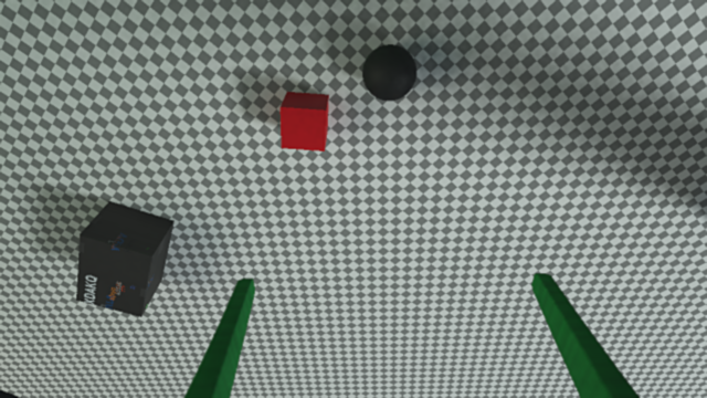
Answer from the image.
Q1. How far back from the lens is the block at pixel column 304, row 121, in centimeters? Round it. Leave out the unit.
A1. 31

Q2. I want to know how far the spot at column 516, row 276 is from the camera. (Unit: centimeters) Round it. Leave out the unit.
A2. 44

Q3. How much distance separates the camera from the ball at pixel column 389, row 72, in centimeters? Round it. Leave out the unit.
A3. 29

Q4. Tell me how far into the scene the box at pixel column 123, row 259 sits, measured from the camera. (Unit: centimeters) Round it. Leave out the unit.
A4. 37

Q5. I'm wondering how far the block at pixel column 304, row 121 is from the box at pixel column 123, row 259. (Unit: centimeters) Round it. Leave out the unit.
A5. 21

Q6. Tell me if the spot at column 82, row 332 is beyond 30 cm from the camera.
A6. yes

